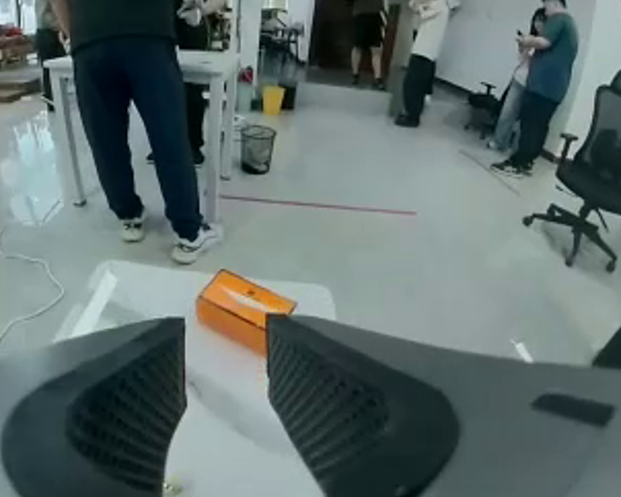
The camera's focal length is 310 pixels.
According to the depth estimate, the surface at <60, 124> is 3 feet from the camera.
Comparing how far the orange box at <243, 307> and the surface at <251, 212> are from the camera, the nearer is the orange box at <243, 307>.
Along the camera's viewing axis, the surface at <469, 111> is 13 feet out.
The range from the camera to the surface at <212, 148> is 4 feet.
